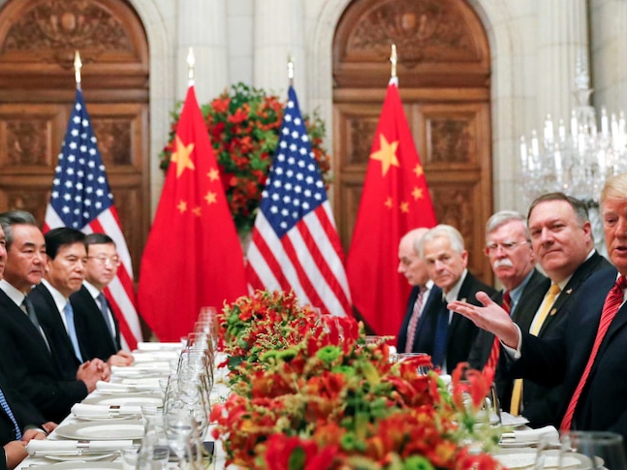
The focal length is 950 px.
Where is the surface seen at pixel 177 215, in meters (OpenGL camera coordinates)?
(-1.09, 0.16, -7.64)

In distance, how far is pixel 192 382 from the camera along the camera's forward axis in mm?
2513

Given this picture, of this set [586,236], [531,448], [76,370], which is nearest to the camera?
[531,448]

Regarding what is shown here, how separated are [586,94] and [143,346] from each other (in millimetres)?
4274

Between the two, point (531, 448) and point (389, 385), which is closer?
point (389, 385)

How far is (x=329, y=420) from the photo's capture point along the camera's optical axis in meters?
1.50

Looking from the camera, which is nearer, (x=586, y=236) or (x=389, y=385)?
(x=389, y=385)

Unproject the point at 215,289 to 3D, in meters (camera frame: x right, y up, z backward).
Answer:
(-0.78, -0.43, -7.60)

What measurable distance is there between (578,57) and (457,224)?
1.81 metres

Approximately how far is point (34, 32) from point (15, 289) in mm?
4629

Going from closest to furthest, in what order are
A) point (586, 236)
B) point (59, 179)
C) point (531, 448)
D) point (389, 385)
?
point (389, 385)
point (531, 448)
point (586, 236)
point (59, 179)

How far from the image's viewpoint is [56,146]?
8.60 metres

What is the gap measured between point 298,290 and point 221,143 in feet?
4.52

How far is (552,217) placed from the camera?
420 cm

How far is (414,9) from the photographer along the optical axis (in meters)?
8.91

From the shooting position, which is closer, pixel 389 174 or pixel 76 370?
pixel 76 370

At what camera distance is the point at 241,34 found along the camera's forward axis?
8504 millimetres

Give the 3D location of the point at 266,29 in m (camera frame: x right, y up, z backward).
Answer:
(-0.41, 1.80, -8.31)

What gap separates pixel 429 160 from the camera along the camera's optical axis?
8.93 m

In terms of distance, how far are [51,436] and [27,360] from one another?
167 centimetres

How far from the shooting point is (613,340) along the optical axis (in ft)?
10.1

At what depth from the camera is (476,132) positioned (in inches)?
354

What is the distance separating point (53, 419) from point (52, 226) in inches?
135
